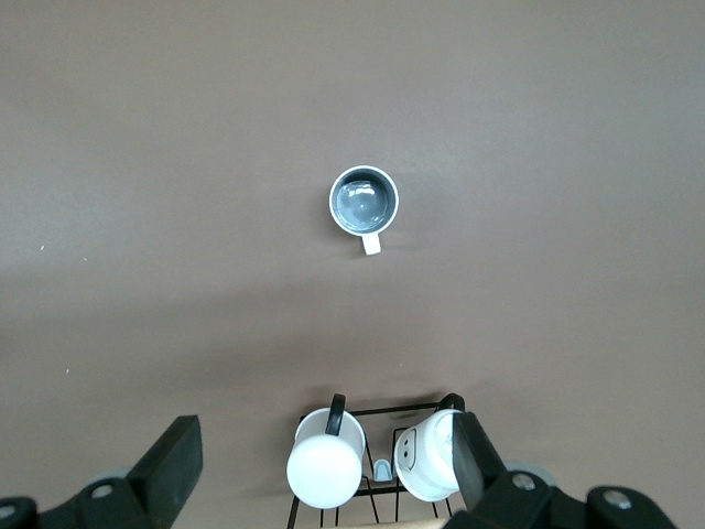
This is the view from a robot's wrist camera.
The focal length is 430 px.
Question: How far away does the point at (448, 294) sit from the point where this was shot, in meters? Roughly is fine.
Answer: 0.62 meters.

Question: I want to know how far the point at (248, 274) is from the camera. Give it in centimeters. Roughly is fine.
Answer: Estimated at 62 centimeters.

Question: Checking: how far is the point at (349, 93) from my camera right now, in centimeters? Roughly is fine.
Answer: It's about 58 centimeters away.

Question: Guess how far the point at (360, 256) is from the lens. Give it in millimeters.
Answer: 611 millimeters or so.

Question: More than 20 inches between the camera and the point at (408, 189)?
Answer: yes

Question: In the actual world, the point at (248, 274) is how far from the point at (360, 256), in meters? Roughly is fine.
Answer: The distance is about 0.16 meters.

